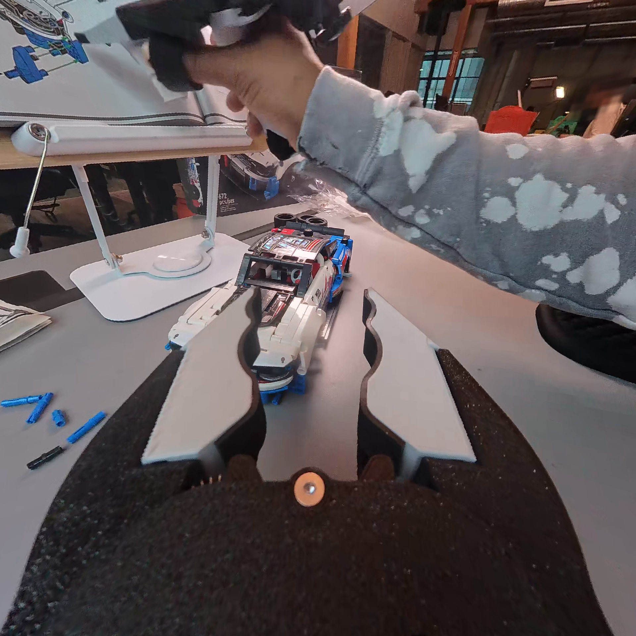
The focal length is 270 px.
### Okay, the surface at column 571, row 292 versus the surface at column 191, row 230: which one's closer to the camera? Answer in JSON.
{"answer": "surface at column 571, row 292"}

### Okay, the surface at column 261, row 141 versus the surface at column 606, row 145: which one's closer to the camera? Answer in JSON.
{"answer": "surface at column 606, row 145"}

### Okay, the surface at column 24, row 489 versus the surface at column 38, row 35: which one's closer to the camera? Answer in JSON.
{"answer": "surface at column 24, row 489"}

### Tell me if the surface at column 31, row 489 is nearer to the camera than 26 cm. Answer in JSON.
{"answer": true}

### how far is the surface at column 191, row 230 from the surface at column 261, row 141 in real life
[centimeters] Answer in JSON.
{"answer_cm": 23.0}

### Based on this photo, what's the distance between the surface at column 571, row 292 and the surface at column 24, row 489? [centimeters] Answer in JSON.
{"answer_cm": 39.0}

